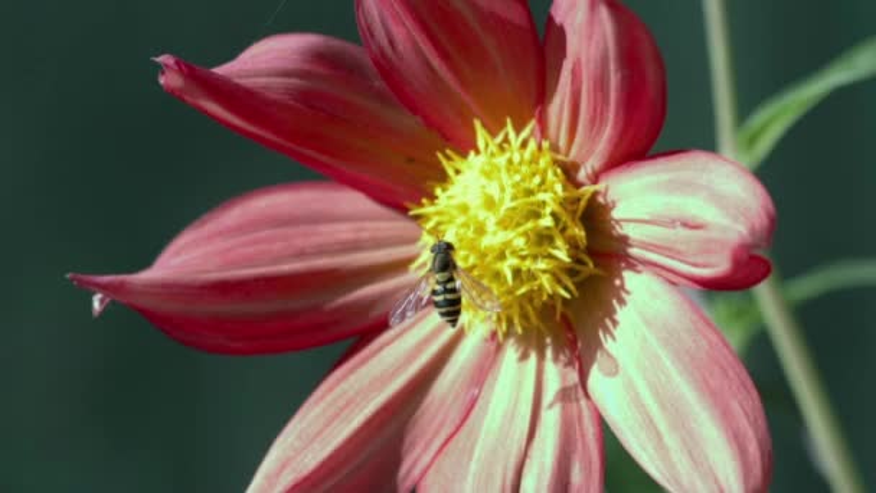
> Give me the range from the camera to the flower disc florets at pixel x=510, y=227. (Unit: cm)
20.2
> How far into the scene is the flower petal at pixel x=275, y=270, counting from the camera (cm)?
20.3
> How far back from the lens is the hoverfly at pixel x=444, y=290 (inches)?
7.8
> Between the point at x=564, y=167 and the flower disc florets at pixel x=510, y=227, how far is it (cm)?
0.9
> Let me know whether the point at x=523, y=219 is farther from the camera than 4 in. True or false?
true
